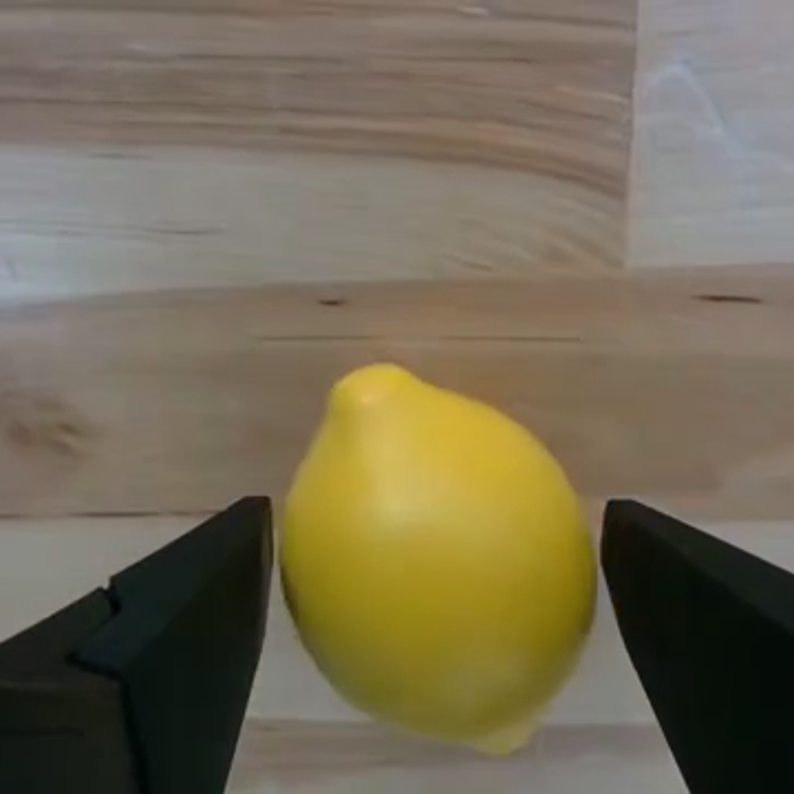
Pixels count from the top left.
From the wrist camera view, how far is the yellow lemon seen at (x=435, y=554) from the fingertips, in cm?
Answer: approximately 0.9 cm
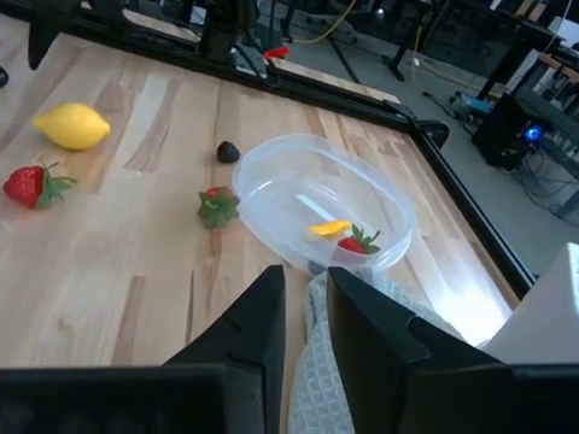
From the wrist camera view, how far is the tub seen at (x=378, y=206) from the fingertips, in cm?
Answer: approximately 35.1 cm
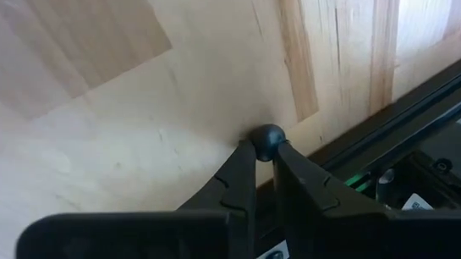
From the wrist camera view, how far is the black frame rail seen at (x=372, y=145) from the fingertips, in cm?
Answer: approximately 5.9 cm
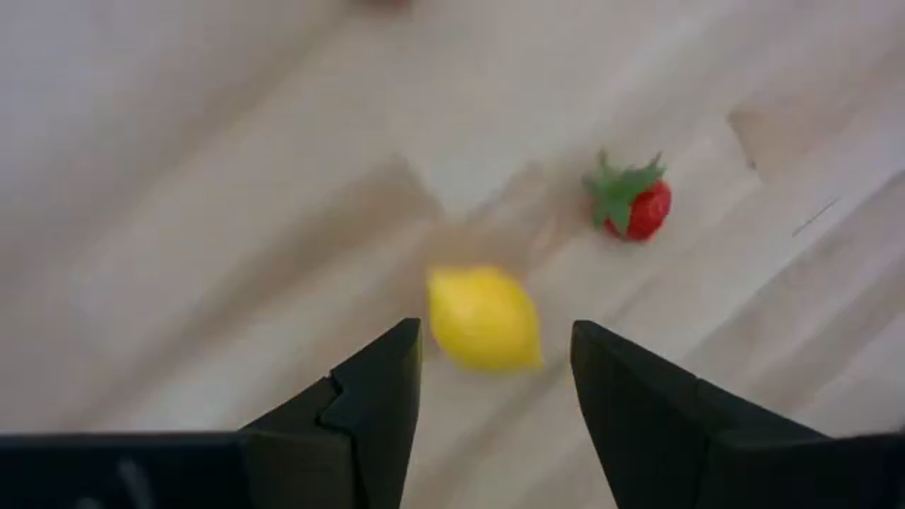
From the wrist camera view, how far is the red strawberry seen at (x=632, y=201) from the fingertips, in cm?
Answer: approximately 13.5 cm
